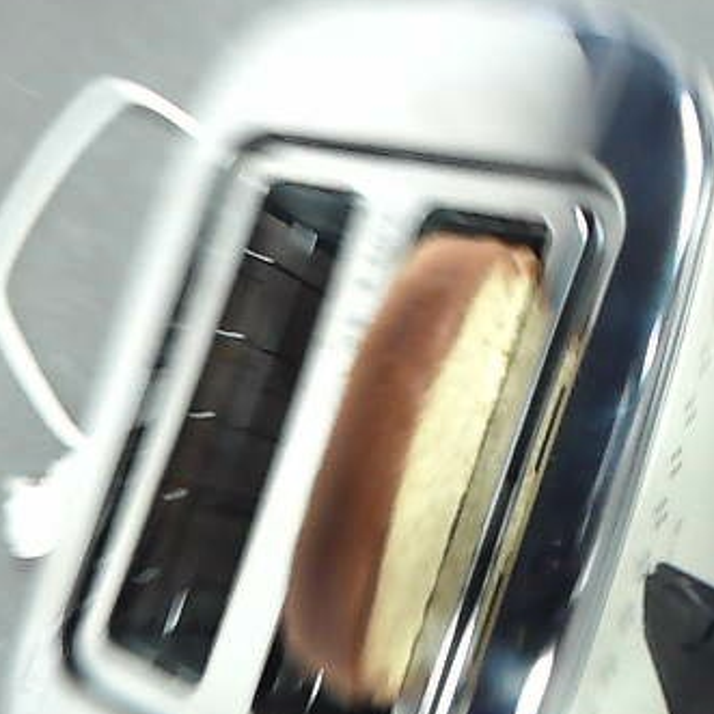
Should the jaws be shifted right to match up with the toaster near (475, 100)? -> Yes
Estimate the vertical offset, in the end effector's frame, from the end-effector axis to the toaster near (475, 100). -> You'd move 5.6cm up.
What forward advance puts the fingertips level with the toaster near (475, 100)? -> I'd say 14.7cm.
